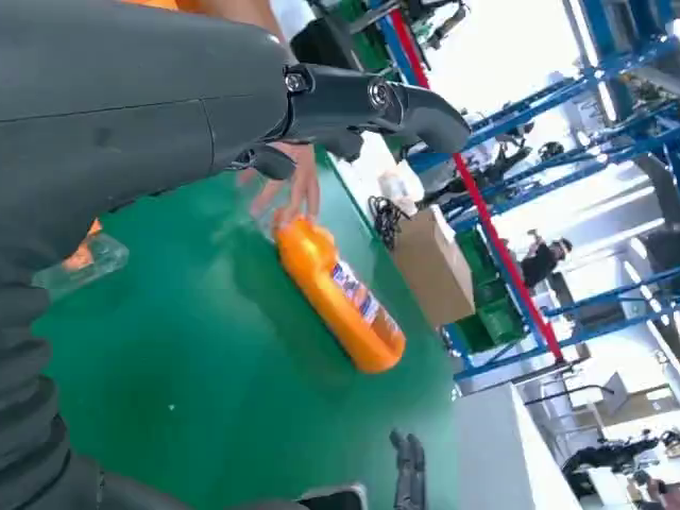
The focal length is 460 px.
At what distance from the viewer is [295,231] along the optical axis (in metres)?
0.567

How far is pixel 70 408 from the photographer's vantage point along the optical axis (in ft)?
0.988

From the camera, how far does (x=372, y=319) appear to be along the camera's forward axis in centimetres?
61.6

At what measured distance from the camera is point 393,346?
634 mm

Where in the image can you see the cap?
(82, 266)

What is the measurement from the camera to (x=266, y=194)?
1.994 feet

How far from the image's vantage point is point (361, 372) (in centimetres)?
66.7
